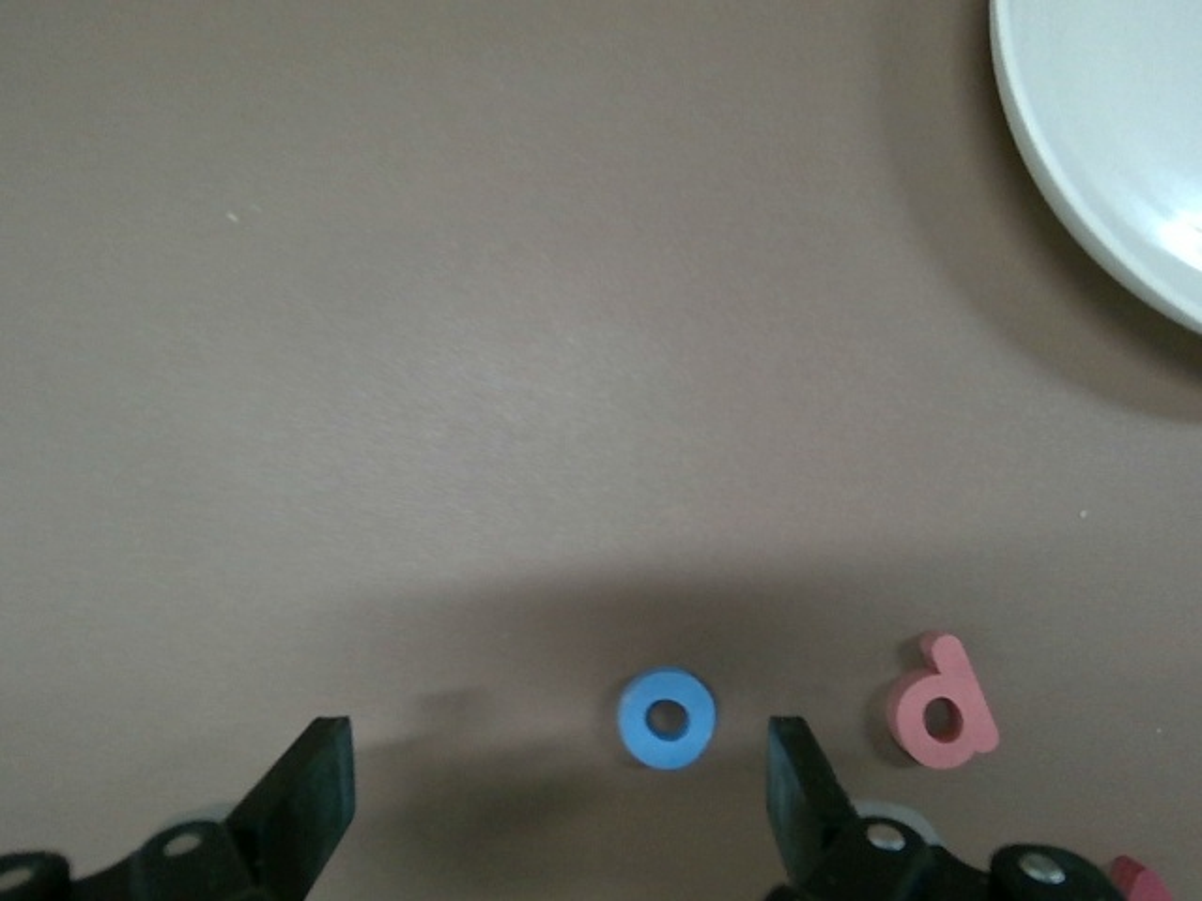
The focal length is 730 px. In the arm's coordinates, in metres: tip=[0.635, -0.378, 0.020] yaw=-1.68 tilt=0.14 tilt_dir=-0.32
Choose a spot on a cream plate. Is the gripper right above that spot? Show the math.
Cream plate: pixel (1125, 130)
Where the gripper would land: (565, 696)
Gap right in the picture ≈ 0.163 m
Gap up in the picture ≈ 0.155 m
Picture right, in the arm's axes = (cos(yaw), sin(yaw)) = (cos(-1.68), sin(-1.68)) = (-0.109, -0.994)
Picture up, in the arm's axes = (-sin(yaw), cos(yaw)) = (0.994, -0.109)
Move = gap right · picture right + gap up · picture up = 0.163 · (-0.109, -0.994) + 0.155 · (0.994, -0.109) = (0.136, -0.179) m
New position = tip + move = (0.635, -0.378) + (0.136, -0.179) = (0.771, -0.557) m
Distance to move = √(0.136² + (-0.179)²) = 0.225 m
Lined up (within 0.02 m)? 0.225 ≥ 0.02, so no
